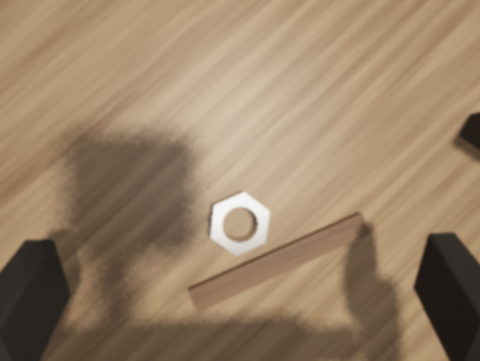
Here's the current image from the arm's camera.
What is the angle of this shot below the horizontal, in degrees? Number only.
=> 83
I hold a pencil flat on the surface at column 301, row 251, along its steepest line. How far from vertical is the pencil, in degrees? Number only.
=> 89
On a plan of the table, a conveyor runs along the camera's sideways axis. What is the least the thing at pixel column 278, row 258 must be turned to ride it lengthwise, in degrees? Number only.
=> 22
